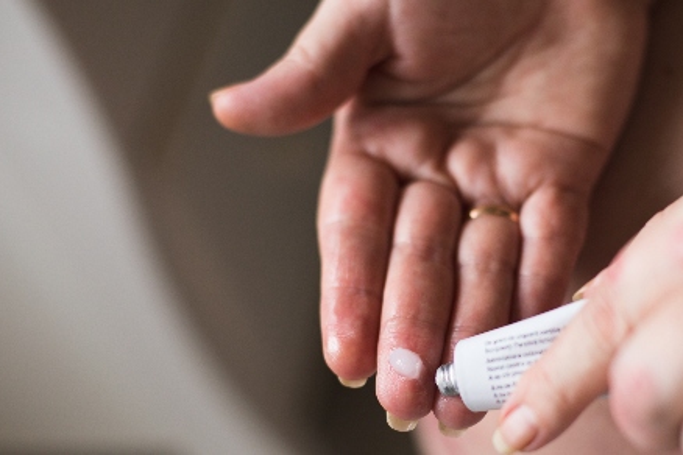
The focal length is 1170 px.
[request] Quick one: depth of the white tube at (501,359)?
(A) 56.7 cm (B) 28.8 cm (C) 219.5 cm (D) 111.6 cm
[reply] B
